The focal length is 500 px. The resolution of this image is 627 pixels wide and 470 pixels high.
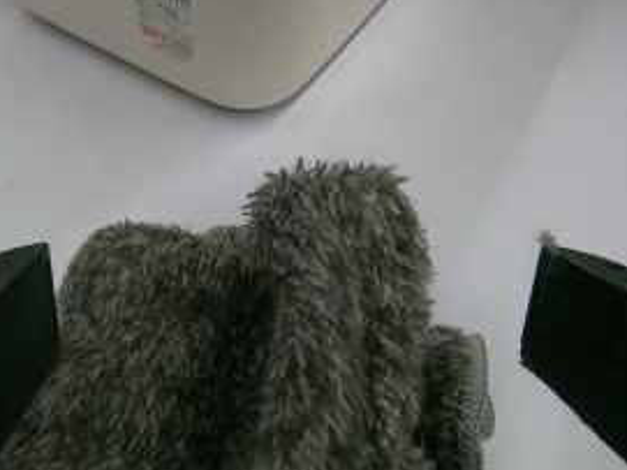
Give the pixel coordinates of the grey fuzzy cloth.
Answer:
(264, 357)

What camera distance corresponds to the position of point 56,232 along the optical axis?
183 mm

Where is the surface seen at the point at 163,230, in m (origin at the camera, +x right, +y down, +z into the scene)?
(-0.042, -0.001, 0.137)

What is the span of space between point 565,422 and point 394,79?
16.2 centimetres

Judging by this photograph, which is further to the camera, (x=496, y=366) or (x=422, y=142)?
(x=422, y=142)

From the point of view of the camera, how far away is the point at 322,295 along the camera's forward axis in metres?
0.089

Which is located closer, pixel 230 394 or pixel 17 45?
pixel 230 394

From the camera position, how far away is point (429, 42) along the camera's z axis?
270 mm

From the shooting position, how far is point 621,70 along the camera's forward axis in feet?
0.905

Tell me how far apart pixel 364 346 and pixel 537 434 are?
0.103 meters

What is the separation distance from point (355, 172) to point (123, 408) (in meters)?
0.077

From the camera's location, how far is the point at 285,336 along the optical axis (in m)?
0.087

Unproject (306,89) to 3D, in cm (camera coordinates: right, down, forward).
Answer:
(-0.4, -7.0, 24.1)

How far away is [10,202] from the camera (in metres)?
0.187

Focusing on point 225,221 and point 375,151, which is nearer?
point 225,221

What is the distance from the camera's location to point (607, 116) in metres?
0.256

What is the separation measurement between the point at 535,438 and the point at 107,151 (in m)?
0.191

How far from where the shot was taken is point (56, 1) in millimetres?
212
